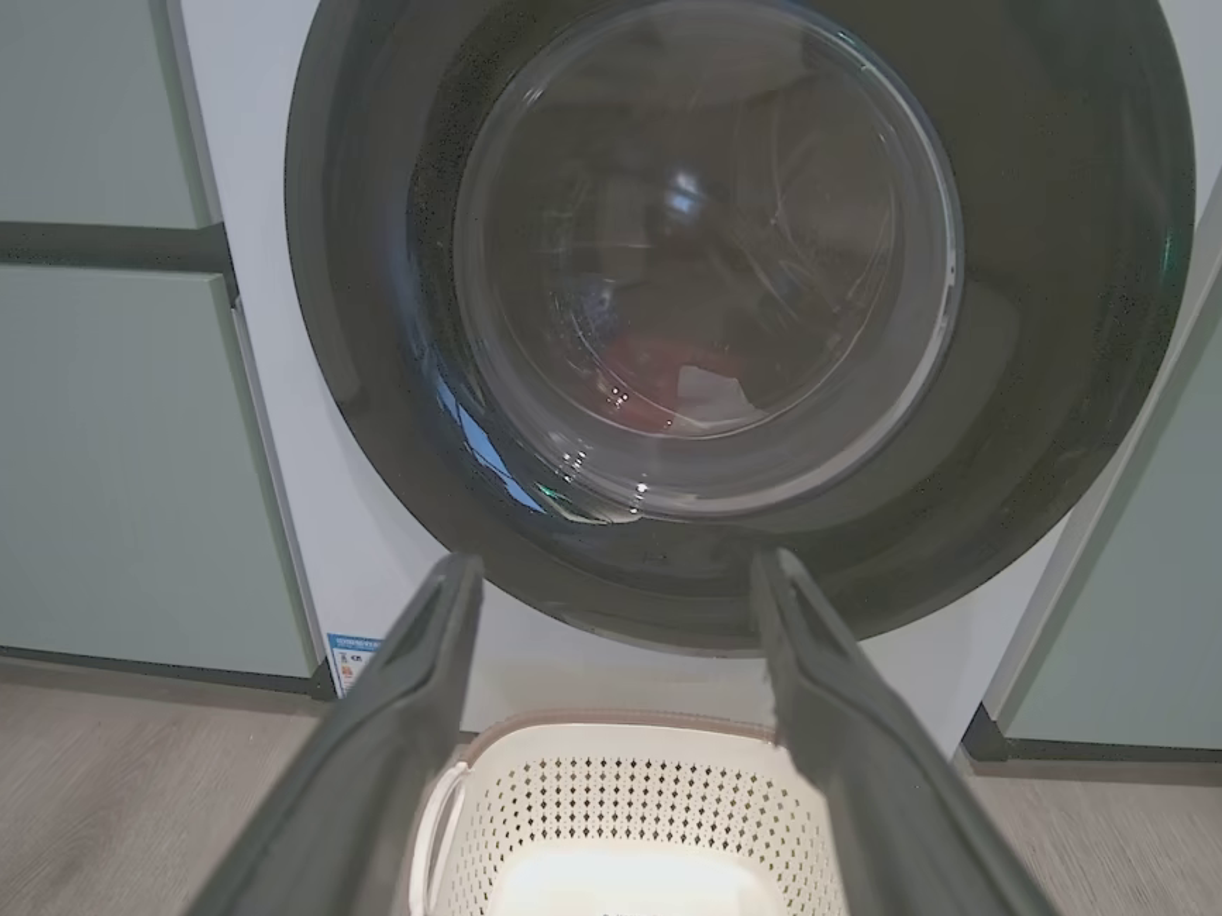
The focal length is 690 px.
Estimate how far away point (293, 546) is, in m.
0.58
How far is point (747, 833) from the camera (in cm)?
59.4
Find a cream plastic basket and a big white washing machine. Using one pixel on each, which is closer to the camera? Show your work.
Cream plastic basket: pixel (605, 815), depth ≈ 60.4 cm
Big white washing machine: pixel (599, 251), depth ≈ 45.5 cm
Compare the depths: 45.5 < 60.4
Closer to the camera: big white washing machine
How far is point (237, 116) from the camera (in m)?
0.40
